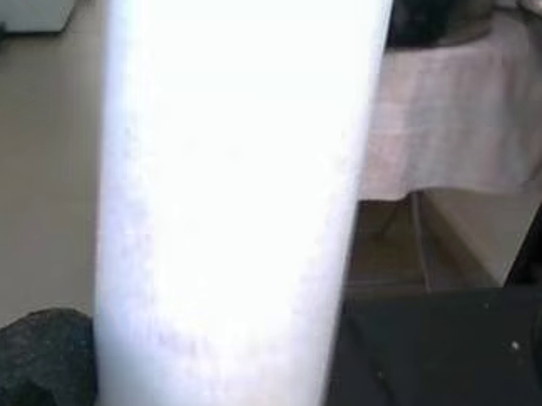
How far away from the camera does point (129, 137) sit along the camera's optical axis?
0.083 meters

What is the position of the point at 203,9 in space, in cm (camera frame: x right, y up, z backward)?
(-0.8, 2.2, -7.7)

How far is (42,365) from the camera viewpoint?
0.075 m

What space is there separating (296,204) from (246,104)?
0.046 feet

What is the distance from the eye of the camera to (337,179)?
8.8cm

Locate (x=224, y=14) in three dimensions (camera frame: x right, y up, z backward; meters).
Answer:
(-0.005, 0.021, -0.077)

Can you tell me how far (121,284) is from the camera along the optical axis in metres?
0.087

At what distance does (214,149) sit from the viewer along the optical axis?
0.080 meters

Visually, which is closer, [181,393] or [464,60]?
[181,393]

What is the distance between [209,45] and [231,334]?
0.117 ft

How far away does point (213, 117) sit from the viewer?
0.262ft

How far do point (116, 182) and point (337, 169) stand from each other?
0.028 m

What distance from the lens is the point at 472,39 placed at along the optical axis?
903 millimetres

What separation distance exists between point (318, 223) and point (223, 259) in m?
0.014

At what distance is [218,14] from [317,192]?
2.5 cm

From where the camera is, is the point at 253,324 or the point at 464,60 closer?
the point at 253,324

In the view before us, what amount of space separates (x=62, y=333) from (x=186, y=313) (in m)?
0.015

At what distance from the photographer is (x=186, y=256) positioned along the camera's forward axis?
83 mm

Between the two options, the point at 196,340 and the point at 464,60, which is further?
the point at 464,60

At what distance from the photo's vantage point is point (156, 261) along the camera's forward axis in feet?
0.275

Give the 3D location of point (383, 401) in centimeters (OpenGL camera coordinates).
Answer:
(5.1, -9.0, -30.0)
